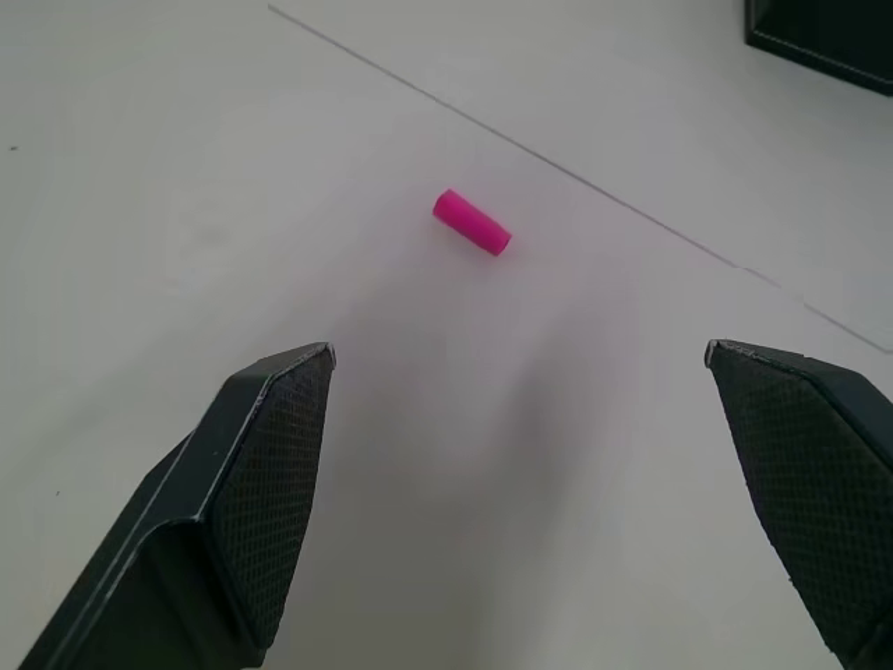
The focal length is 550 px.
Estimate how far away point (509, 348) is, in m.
0.21
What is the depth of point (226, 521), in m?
0.06
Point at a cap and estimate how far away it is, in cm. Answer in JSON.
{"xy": [472, 222], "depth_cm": 21.1}
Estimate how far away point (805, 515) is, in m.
0.07
